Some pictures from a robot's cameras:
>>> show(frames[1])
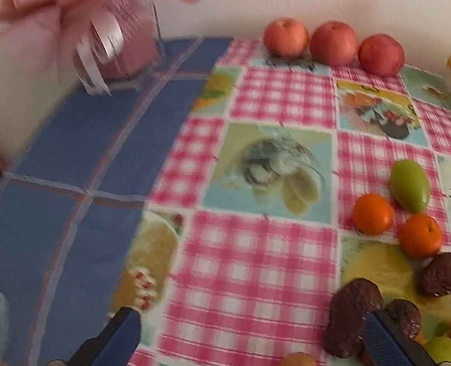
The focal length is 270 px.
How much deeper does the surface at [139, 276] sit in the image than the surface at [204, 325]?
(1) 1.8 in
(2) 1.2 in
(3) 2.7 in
(2)

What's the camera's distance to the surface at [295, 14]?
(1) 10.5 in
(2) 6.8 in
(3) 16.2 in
(3)

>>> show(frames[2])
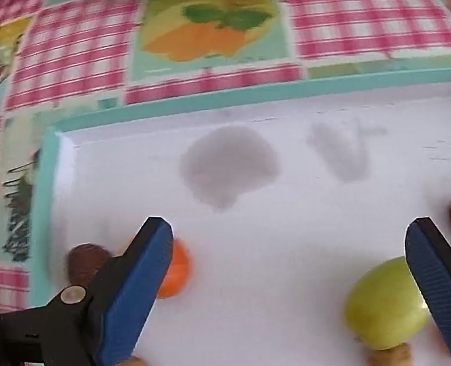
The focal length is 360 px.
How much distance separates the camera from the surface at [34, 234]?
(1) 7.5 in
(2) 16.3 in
(1)

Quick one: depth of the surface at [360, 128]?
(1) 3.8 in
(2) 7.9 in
(2)

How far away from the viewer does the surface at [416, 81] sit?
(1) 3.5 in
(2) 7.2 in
(2)

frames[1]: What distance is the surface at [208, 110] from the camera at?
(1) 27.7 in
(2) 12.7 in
(2)

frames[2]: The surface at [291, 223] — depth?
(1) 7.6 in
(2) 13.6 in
(1)

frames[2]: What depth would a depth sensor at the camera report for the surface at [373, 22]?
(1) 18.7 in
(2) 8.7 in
(2)

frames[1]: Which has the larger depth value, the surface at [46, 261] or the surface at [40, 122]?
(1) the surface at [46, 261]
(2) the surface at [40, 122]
(2)

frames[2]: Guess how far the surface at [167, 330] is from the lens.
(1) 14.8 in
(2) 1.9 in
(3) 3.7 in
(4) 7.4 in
(4)

